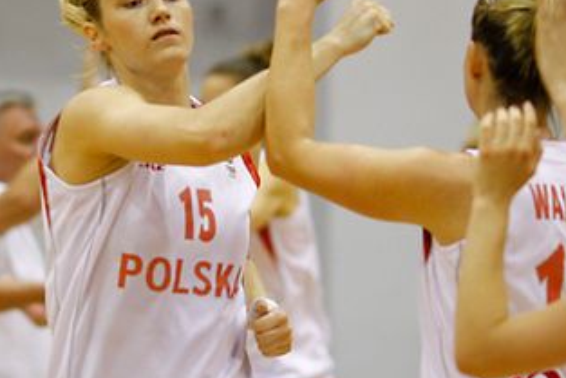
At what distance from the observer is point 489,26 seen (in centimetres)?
675

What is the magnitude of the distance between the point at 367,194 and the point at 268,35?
1306cm

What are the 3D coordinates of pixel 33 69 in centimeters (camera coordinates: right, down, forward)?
(-134, -64, 1936)

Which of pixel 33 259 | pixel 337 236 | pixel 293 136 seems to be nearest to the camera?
pixel 293 136

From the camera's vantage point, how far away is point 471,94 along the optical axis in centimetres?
685

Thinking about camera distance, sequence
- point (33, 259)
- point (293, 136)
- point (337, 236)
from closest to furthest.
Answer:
point (293, 136) < point (33, 259) < point (337, 236)

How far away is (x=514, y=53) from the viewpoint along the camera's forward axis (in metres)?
6.71

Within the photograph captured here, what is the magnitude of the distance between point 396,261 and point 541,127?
1119cm

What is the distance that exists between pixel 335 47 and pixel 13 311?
626cm

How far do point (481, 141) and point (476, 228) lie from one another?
0.15 m

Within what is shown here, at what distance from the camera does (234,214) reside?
750 cm

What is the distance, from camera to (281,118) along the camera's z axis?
21.5 feet

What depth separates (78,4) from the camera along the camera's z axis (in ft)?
25.5

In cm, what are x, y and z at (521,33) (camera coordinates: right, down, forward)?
(44, -29, 671)

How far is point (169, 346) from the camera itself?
24.1ft

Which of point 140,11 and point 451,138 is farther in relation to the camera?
point 451,138

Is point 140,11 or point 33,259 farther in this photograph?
point 33,259

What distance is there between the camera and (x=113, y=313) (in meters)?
7.33

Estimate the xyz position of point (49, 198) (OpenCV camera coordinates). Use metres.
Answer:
(-0.48, 0.02, 7.47)

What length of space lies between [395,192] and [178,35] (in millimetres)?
1173

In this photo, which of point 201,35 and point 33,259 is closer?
point 33,259

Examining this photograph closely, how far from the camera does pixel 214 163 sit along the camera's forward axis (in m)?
6.86

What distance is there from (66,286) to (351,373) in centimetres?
1077
